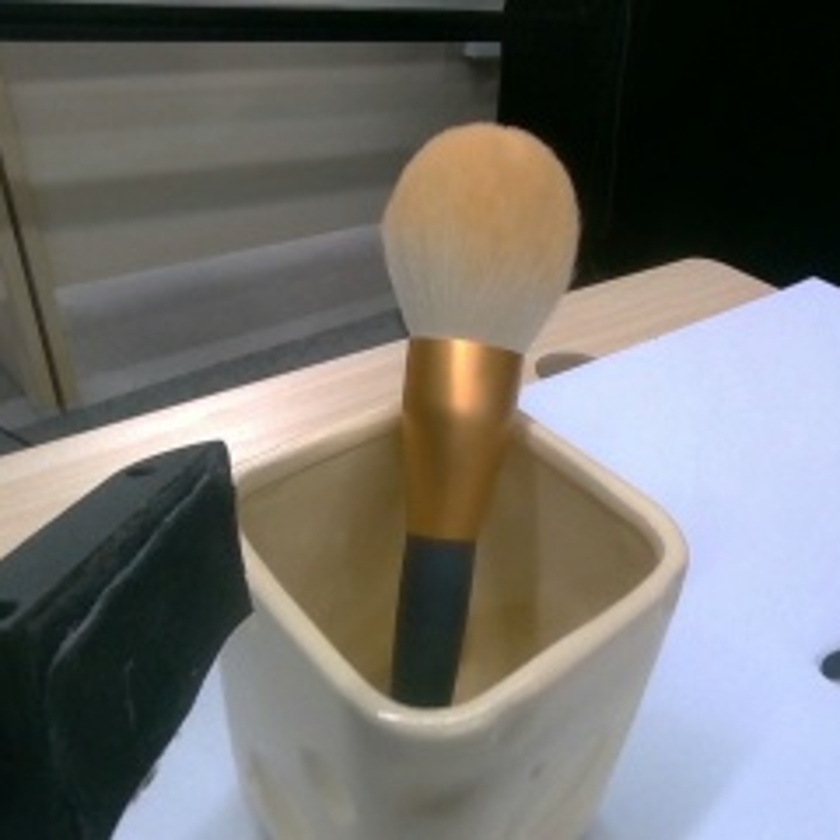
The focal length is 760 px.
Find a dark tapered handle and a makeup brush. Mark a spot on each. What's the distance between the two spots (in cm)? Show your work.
Dark tapered handle: at (439, 558), depth ≈ 17.4 cm
Makeup brush: at (481, 222), depth ≈ 16.3 cm
Offset in the image plane ≈ 7.5 cm
Depth offset = 17.4 − 16.3 = 1.1 cm
Distance = √(offset in the image plane² + depth offset²) = √(7.5² + 1.1²) = 7.6 cm
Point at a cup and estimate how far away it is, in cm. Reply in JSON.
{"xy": [372, 768], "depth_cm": 12.8}
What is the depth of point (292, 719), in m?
0.145
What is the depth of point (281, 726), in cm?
15.2
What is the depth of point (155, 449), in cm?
35.6
